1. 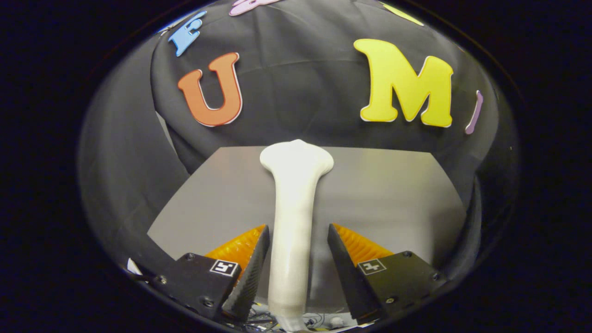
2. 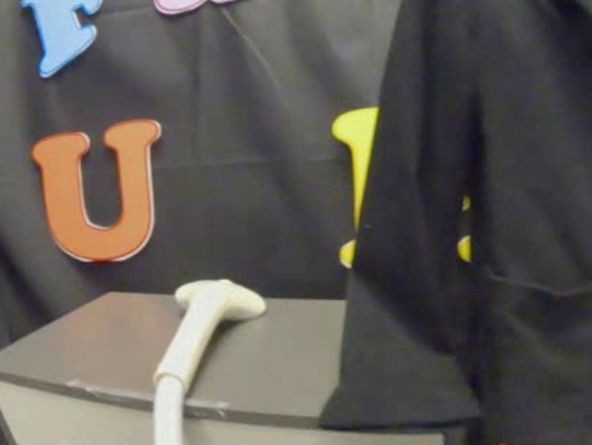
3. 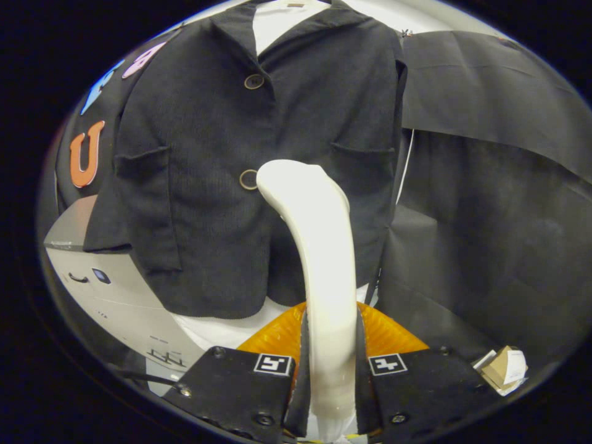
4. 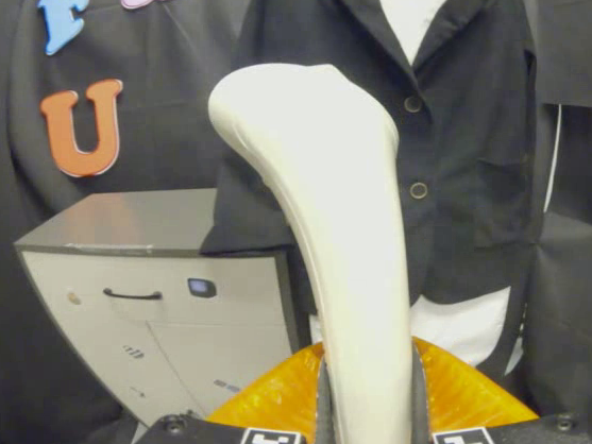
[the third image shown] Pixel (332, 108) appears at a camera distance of 188 mm.
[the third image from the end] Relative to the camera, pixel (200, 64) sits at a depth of 762 mm.
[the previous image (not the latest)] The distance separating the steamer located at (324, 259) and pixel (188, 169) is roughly 173 mm.
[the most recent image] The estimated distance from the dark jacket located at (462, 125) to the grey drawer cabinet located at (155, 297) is 539 mm.
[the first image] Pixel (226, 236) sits 126 mm from the camera.
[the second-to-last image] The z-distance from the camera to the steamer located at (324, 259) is 116 mm.
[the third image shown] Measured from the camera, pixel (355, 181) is 227 mm away.
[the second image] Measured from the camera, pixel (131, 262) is 821 mm away.
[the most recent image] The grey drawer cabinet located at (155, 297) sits 501 mm from the camera.
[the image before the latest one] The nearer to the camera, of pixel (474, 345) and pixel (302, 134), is pixel (302, 134).
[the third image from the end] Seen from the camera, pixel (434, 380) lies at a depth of 323 mm.
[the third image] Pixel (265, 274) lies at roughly 239 mm from the camera.
